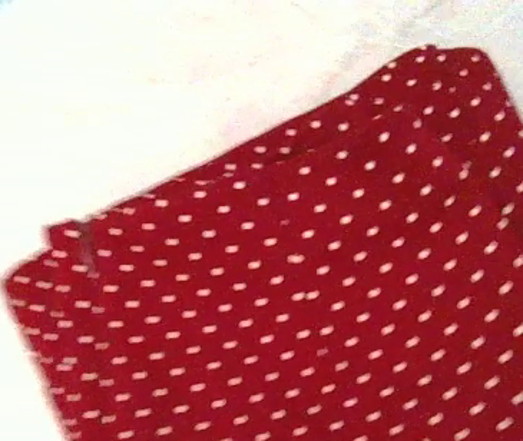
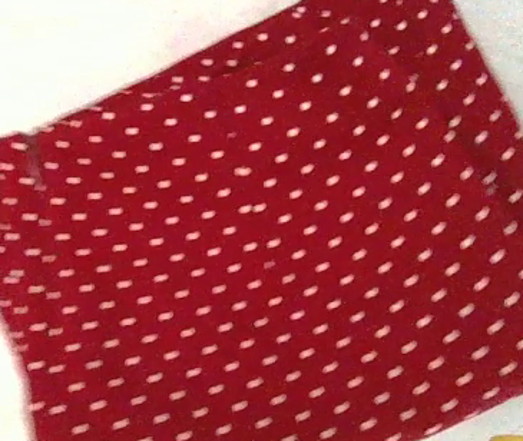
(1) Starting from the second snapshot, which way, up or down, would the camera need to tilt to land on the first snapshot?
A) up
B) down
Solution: A
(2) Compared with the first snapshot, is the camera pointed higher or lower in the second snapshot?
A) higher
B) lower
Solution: B
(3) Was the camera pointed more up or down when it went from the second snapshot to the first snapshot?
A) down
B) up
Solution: B
